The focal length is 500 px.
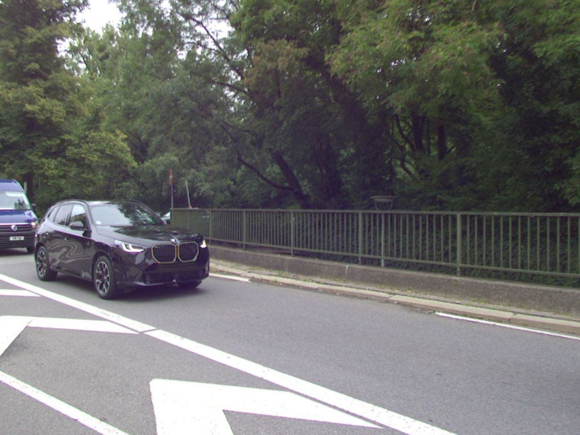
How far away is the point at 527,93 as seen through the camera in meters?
12.2

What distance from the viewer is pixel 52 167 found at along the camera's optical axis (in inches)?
1039

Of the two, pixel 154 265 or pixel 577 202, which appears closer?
pixel 154 265

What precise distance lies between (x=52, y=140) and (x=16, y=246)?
14.5 metres

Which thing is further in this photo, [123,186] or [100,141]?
[123,186]

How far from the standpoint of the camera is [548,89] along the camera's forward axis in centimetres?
1200

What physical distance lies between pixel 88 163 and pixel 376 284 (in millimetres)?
22377

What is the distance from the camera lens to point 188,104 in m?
15.0

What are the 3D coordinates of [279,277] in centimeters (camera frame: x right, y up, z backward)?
(-23, -117, -1017)

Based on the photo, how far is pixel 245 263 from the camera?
11941 millimetres

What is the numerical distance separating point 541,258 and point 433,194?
10.5 ft

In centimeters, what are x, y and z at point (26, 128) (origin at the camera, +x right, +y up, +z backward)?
(-1665, 548, -2953)

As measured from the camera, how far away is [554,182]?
13.2 meters

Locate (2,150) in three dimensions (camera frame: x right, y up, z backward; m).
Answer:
(-16.80, 3.78, -27.07)

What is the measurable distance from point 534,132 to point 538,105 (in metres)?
1.06

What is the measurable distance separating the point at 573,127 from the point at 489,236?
350 cm

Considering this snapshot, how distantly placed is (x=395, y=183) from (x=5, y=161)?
21.9 metres

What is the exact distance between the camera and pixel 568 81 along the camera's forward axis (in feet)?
39.5

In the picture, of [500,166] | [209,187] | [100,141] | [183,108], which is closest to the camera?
[500,166]

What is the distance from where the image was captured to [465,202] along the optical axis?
14.5 meters

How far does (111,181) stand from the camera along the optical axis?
6627 cm

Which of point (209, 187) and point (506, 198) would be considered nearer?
point (506, 198)

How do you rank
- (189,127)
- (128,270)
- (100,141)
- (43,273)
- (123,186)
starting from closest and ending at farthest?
(128,270)
(43,273)
(189,127)
(100,141)
(123,186)
